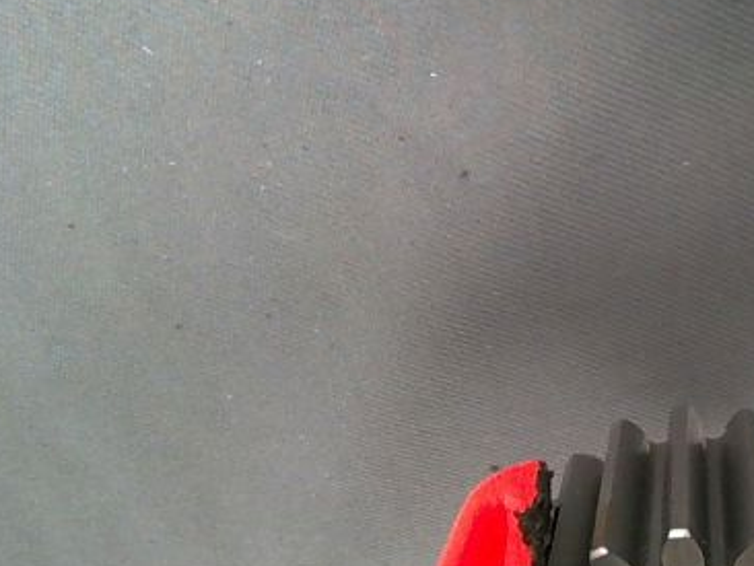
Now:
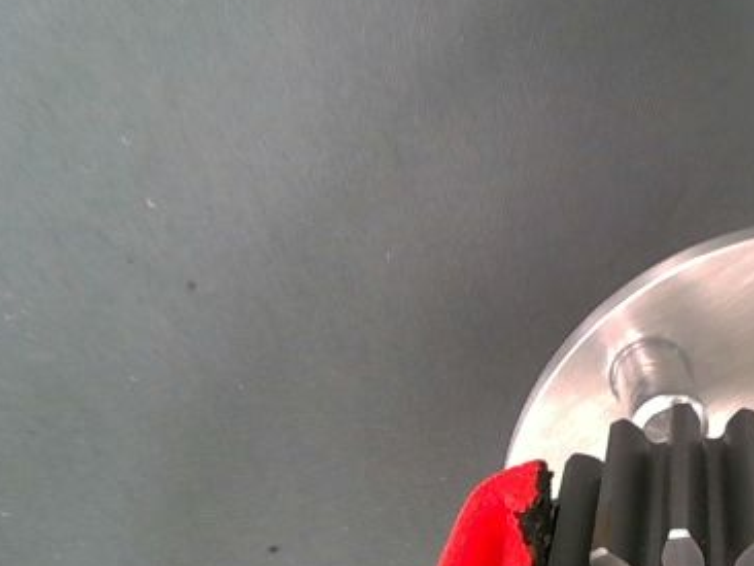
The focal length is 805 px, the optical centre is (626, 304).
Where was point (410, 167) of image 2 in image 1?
[735, 62]
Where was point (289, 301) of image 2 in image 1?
[566, 204]
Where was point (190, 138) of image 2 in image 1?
[491, 2]
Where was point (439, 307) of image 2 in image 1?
[731, 229]
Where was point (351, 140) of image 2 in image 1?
[674, 22]
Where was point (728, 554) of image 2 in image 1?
on the gripper
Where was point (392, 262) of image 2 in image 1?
[690, 171]
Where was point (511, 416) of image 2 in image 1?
out of view
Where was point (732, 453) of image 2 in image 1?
on the gripper
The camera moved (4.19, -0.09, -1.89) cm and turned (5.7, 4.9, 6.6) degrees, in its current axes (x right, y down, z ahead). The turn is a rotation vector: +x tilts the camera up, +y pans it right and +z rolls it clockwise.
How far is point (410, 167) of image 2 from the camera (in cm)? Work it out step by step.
In image 1: (735, 62)
Lens distortion: small
Corrected for the turn = (735, 62) rotated by (-5.7, -4.9, -6.6) degrees = (641, 142)
Parallax in x = 641 - 410 = 231 px
Pixels from centre = 641 - 626 = 15 px
Depth = (focal length * move right - pixels from centre * move ahead) / parallax = (805 * 4.19 - 15 * (-1.89)) / 231 = (3372.95 - (-28.35)) / 231 = 3401.3 / 231 = 14.7 cm
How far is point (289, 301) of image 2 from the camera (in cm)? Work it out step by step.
In image 1: (566, 204)
Lens distortion: small
Corrected for the turn = (566, 204) rotated by (-5.7, -4.9, -6.6) degrees = (490, 295)
Parallax in x = 490 - 289 = 201 px
Pixels from centre = 490 - 626 = -136 px
Depth = (focal length * move right - pixels from centre * move ahead) / parallax = (805 * 4.19 - (-136) * (-1.89)) / 201 = (3372.95 - 257.04) / 201 = 3115.91 / 201 = 15.5 cm
